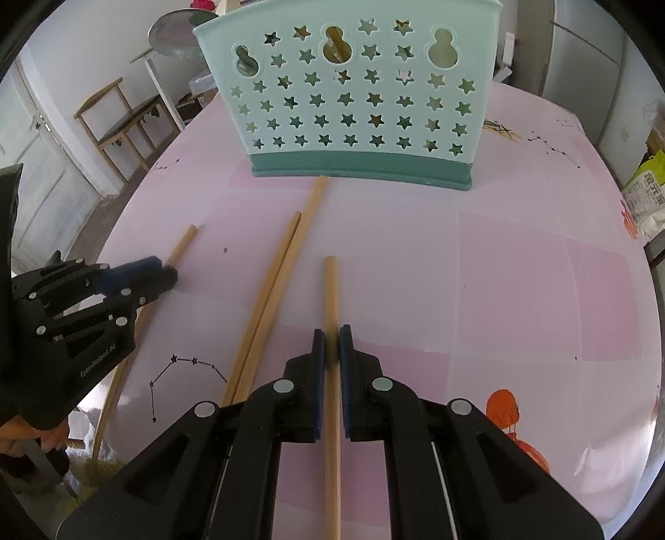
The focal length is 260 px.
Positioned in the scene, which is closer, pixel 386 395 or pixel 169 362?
pixel 386 395

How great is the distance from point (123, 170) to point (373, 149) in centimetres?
184.7

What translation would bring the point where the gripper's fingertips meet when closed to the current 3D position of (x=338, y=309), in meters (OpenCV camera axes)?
(0.004, -0.017, 0.010)

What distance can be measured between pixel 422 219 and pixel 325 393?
123 mm

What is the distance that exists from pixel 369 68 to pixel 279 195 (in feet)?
0.38

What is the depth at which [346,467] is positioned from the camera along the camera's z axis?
0.10m

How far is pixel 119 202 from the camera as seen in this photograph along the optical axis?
1169mm

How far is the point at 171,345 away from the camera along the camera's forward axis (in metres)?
0.14

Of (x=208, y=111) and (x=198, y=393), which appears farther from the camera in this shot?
(x=208, y=111)

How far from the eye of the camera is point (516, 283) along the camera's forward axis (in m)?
0.13

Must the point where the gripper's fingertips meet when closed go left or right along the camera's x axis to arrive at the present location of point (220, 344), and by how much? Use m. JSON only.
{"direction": "left", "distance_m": 0.066}

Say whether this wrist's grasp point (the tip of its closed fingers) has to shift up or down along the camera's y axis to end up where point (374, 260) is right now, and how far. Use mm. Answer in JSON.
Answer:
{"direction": "up", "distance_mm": 45}

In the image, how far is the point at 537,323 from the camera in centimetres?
11.3

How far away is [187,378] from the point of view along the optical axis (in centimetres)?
13.0

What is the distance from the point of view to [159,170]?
0.856ft

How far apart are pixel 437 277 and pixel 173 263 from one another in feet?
0.62

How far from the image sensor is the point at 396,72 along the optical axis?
0.11m

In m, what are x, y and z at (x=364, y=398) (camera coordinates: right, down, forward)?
(0.011, 0.040, 0.075)

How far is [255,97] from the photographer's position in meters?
0.14

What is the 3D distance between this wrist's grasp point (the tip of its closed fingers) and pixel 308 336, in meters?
0.01

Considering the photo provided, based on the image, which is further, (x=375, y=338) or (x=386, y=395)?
(x=375, y=338)

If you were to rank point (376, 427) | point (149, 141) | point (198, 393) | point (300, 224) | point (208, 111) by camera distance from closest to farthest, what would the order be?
point (376, 427), point (198, 393), point (300, 224), point (208, 111), point (149, 141)

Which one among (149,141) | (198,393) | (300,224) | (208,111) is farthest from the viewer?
(149,141)

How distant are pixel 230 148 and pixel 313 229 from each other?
16.7cm

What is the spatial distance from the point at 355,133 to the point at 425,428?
0.558 feet

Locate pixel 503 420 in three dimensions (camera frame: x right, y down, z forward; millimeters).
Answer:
(90, 76, 93)

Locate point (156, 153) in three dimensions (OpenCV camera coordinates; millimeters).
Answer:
(-1226, -864, 1361)
